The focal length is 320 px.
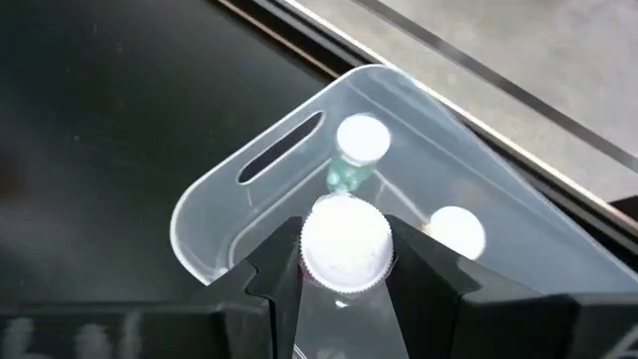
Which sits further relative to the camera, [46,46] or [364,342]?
[46,46]

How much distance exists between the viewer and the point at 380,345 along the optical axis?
0.620 feet

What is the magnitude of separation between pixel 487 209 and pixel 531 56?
137.4 centimetres

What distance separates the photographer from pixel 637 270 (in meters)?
0.22

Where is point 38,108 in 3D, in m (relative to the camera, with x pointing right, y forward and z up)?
(-0.193, 0.222, 0.047)

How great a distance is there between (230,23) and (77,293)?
0.725ft

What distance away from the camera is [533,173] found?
23.9cm

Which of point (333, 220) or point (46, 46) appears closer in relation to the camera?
point (333, 220)

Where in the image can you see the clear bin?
(300, 170)

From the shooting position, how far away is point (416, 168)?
0.23 meters

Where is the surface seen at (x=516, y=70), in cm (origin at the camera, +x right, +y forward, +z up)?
(76.2, 122.9, 40.8)

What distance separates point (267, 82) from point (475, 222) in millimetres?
175

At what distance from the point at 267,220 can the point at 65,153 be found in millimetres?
142

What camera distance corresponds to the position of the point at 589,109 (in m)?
1.20

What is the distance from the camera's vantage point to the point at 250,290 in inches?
2.43

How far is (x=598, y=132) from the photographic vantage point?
3.815ft

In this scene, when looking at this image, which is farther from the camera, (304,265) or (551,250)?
(551,250)

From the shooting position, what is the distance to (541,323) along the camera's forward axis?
0.04m
